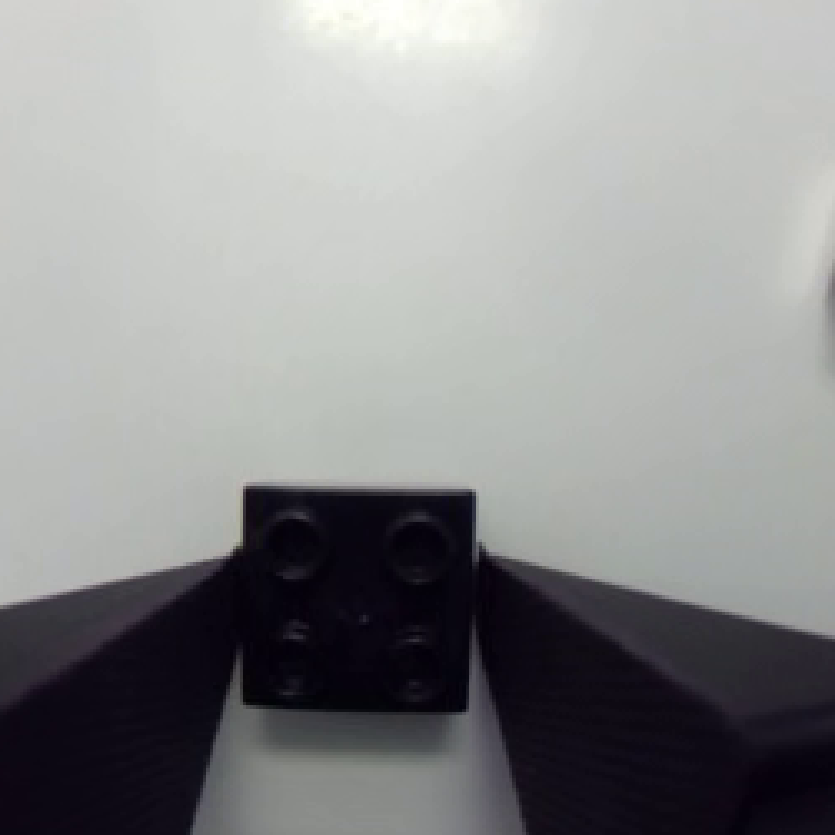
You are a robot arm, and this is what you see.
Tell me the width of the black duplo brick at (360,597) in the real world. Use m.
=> I'd estimate 0.03 m.
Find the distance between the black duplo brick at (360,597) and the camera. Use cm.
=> Close to 9 cm.
